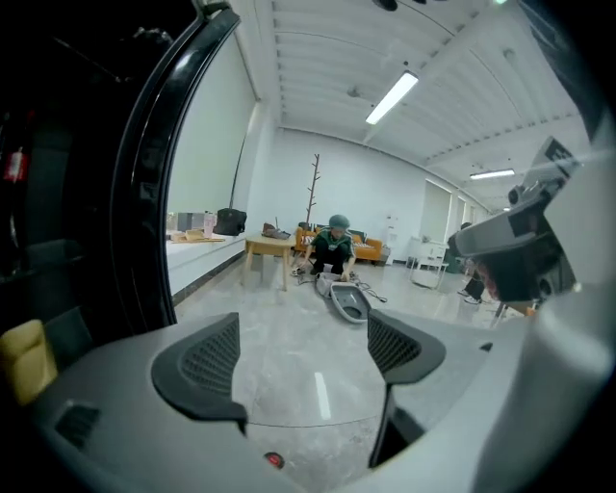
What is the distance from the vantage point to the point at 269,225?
6.353 feet

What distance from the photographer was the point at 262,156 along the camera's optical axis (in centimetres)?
223.4

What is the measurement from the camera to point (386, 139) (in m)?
2.769

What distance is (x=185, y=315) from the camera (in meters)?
0.709

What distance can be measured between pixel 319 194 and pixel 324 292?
95.00 inches

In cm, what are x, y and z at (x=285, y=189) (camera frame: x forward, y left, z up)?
(307.2, 46.3, 114.0)

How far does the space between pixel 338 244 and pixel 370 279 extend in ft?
2.824

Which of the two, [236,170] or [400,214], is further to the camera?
[400,214]

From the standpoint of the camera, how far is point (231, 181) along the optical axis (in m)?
1.821

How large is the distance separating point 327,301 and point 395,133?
3.647 m

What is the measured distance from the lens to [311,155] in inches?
118.82

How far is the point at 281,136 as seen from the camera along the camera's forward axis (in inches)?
113.49

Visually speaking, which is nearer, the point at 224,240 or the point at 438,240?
the point at 224,240

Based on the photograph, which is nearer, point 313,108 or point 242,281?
point 242,281

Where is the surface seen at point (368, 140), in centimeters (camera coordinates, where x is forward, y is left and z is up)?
(275.9, -141.4, 230.4)

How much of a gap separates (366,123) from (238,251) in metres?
3.526

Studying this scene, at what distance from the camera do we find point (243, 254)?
2202 mm
